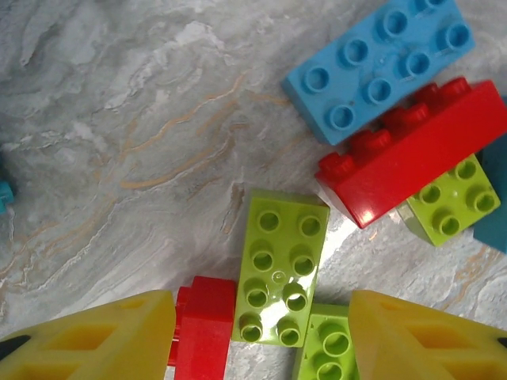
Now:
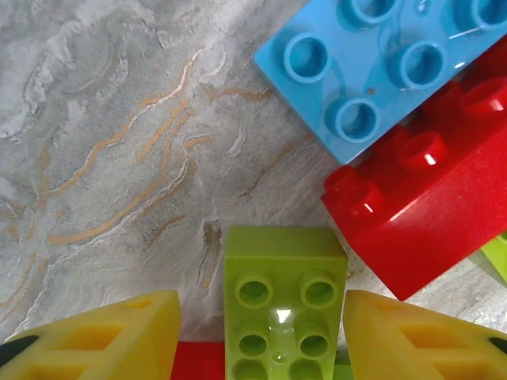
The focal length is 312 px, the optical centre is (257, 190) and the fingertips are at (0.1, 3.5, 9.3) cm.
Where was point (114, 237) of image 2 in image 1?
[168, 188]
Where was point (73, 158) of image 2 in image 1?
[152, 128]
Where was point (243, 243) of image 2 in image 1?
[262, 195]
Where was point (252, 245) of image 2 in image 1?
[268, 196]
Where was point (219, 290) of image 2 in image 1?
[236, 237]
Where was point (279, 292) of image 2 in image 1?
[285, 223]
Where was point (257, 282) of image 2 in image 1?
[273, 214]
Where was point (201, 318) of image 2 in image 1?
[219, 258]
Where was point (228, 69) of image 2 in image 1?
[264, 83]
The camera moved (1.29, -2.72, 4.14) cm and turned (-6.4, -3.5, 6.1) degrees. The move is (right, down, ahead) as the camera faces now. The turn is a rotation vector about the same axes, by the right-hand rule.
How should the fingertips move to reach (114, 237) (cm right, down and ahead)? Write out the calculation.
Same point in image 1: (168, 188)
Lens distortion: small
Corrected for the turn = (168, 188) rotated by (6.4, 3.5, -6.1) degrees = (186, 162)
Disparity in y = 162 - 237 = -75 px
Pixels from centre = 162 - 190 = -28 px
Depth = (focal length · move down - pixels from centre · move ahead) / disparity = (312 · (-2.72) - (-28) · 4.14) / (-75) = (-848.64 - (-115.92)) / (-75) = -732.72 / (-75) = 9.8 cm
Right of the camera = (x - centre x) · depth / focal length = (114 - 257) · 9.8 / 312 = -4.5 cm
Down from the camera = (y - centre y) · depth / focal length = (237 - 190) · 9.8 / 312 = 1.5 cm
From the fingertips = (right, down, depth) - fingertips = (-4.5, 1.5, 9.8) - (0.1, 3.5, 9.3) = (-4.6, -2.0, 0.5) cm
Would closing now pinch that exact spot? maybe
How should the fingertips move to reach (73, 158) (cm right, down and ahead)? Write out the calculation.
Same point in image 1: (152, 128)
Lens distortion: small
Corrected for the turn = (152, 128) rotated by (6.4, 3.5, -6.1) degrees = (162, 103)
Disparity in x = 162 - 73 = 89 px
Pixels from centre = 162 - 257 = -95 px
Depth = (focal length · move right - pixels from centre · move ahead) / disparity = (312 · 1.29 - (-95) · 4.14) / 89 = (402.48 - (-393.3)) / 89 = 795.78 / 89 = 8.9 cm
Right of the camera = (x - centre x) · depth / focal length = (73 - 257) · 8.9 / 312 = -5.2 cm
Down from the camera = (y - centre y) · depth / focal length = (158 - 190) · 8.9 / 312 = -0.9 cm
From the fingertips = (right, down, depth) - fingertips = (-5.2, -0.9, 8.9) - (0.1, 3.5, 9.3) = (-5.3, -4.4, -0.4) cm
Would closing now pinch that exact spot? no
